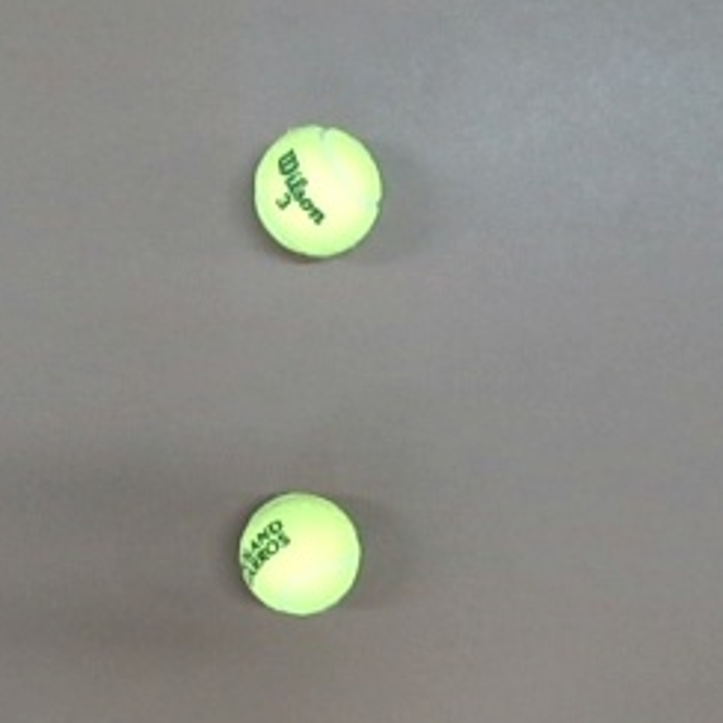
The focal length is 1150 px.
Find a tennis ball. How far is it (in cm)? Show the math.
Position in the image: (318, 182)
Endpoints: (318, 128), (318, 256)
Span in pixels = 256 - 128 = 128 px
True span ≈ 6.5 cm
Distance from the camera = focal length · true span / span in pixels = 1150 · 6.5 / 128 = 58.4 cm
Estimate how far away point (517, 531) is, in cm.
67.9
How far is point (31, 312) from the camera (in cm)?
66.1
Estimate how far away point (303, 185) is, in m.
0.587
